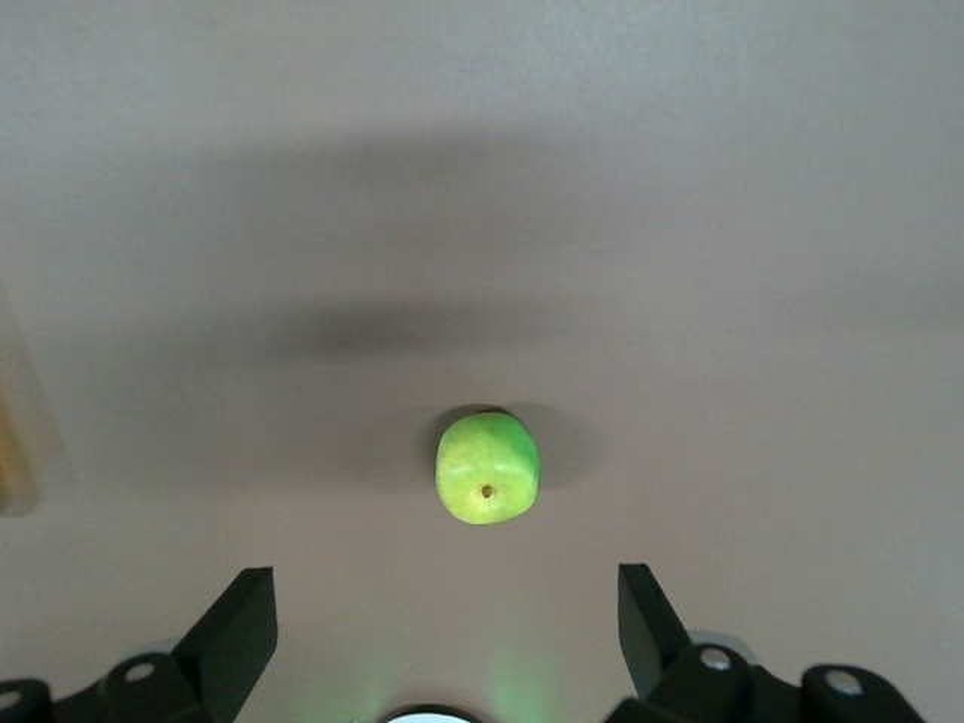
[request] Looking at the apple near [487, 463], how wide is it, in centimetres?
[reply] About 7.4 cm across.
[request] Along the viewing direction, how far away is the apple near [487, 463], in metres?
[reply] Roughly 0.408 m.
